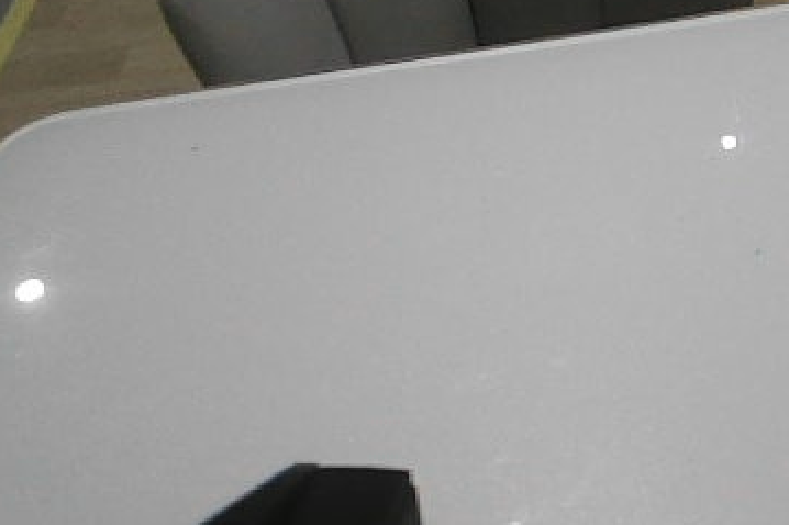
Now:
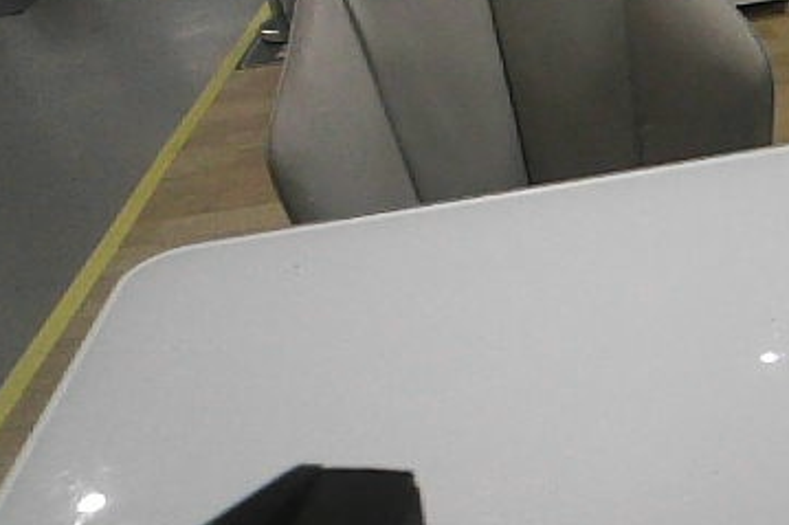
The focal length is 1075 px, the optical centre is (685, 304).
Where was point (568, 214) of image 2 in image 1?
[516, 89]
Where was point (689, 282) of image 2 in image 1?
[659, 191]
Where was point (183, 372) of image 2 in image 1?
[64, 289]
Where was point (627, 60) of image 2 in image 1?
out of view
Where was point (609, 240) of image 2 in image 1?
[566, 129]
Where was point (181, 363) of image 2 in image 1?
[61, 277]
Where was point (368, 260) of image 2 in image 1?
[280, 142]
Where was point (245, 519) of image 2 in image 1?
on the gripper
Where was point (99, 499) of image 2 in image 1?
out of view
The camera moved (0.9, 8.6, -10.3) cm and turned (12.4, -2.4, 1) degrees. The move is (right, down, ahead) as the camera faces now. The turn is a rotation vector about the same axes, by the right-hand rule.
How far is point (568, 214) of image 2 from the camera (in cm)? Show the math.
Same point in image 1: (516, 89)
Lens distortion: small
Corrected for the turn = (516, 89) rotated by (-12.4, 2.4, -1) degrees = (563, 328)
Disparity in y = 328 − 214 = 114 px
Pixels from centre = 328 − 304 = 24 px
Depth = (focal length × move down − pixels from centre × move ahead) / disparity = (1075 × 8.6 − 24 × (-10.3)) / 114 = (9245 − (-247.2)) / 114 = 9492.2 / 114 = 83.3 cm
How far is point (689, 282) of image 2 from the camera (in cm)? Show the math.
Same point in image 1: (659, 191)
Lens distortion: small
Corrected for the turn = (659, 191) rotated by (-12.4, 2.4, -1) degrees = (704, 425)
Disparity in y = 425 − 282 = 143 px
Pixels from centre = 425 − 304 = 121 px
Depth = (focal length × move down − pixels from centre × move ahead) / disparity = (1075 × 8.6 − 121 × (-10.3)) / 143 = (9245 − (-1246.3)) / 143 = 10491.3 / 143 = 73.4 cm
